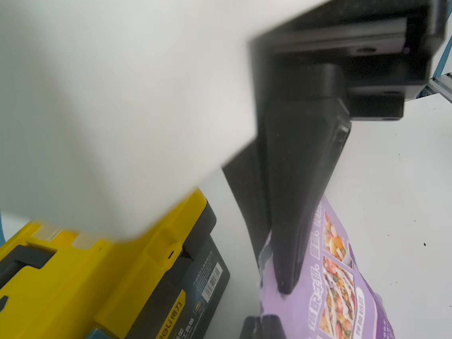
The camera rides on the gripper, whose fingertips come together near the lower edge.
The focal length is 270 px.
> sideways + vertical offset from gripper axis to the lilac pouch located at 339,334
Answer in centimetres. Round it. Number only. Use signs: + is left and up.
(-4, -4)
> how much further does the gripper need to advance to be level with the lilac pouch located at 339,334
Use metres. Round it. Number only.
0.03
